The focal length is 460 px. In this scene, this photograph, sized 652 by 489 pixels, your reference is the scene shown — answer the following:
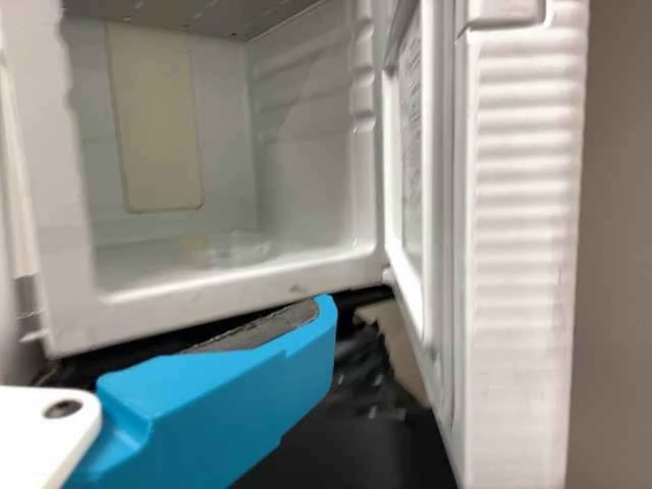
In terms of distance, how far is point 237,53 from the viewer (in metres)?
0.58

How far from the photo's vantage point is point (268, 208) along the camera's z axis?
0.60 metres

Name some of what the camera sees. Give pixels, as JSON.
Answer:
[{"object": "dish", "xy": [236, 248]}, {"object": "incubator door", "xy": [520, 256]}]

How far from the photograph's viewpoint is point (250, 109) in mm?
601
